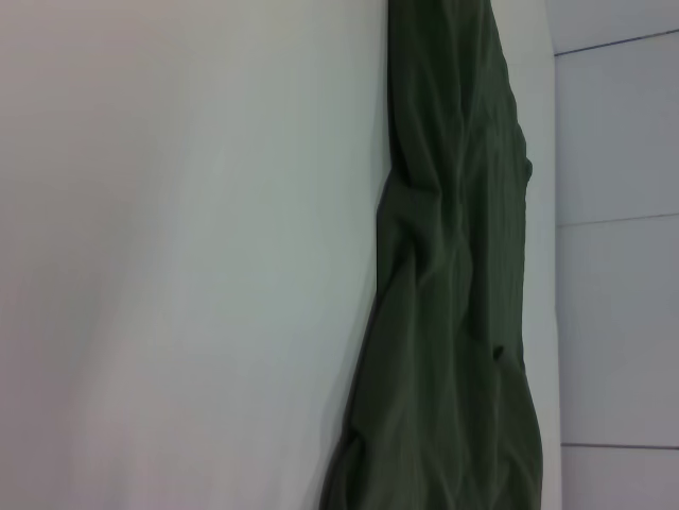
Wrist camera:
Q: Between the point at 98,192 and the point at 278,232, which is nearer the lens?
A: The point at 98,192
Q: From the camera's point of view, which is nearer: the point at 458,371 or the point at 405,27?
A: The point at 405,27
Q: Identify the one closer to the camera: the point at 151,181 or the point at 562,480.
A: The point at 151,181
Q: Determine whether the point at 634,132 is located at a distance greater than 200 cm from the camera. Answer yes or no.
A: No
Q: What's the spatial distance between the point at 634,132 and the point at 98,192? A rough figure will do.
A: 120 cm
